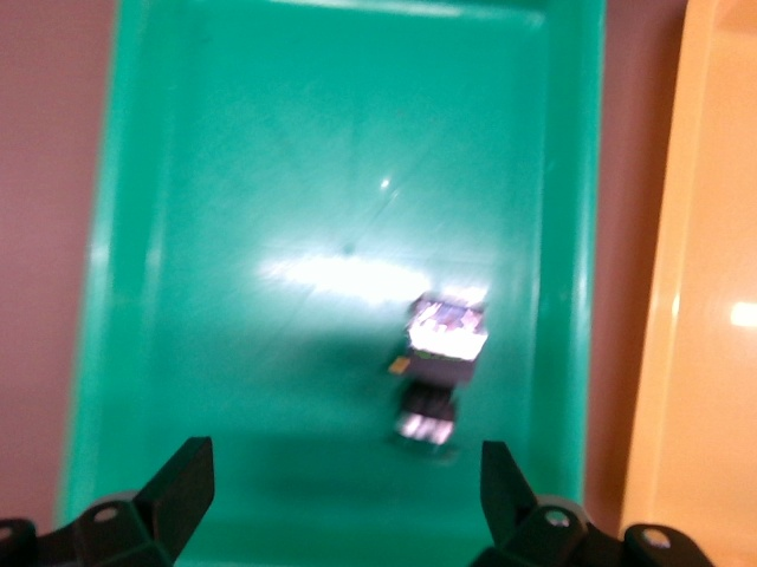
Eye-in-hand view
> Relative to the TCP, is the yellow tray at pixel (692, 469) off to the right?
yes
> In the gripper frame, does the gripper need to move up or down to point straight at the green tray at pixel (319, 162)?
Move the gripper up.
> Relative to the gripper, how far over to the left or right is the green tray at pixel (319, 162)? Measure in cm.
About 2.2 centimetres to the left, I think.
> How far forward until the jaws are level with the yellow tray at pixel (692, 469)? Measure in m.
0.077 metres forward.
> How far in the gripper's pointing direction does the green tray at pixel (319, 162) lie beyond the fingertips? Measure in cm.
About 10.4 centimetres along the axis.
